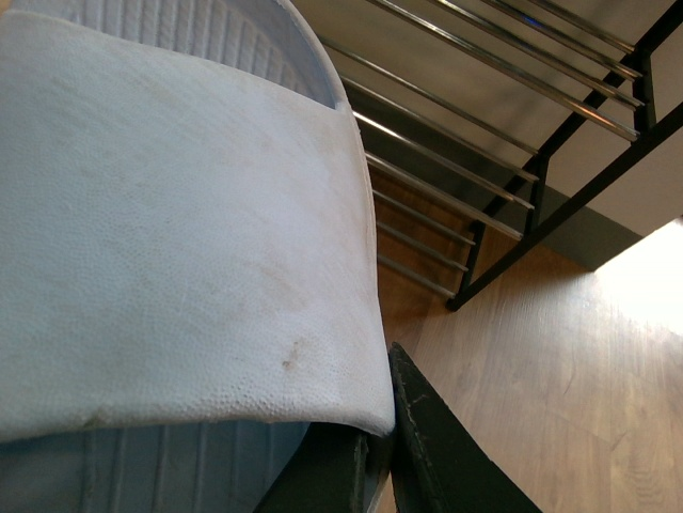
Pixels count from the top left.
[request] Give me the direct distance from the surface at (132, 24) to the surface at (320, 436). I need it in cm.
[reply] 11.6 cm.
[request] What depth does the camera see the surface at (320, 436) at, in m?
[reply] 0.065 m.
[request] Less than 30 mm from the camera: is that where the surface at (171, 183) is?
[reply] No.
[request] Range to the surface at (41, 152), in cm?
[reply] 6.1 cm.
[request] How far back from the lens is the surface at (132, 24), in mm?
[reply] 114 mm.
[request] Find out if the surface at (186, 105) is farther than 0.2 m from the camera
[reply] No.
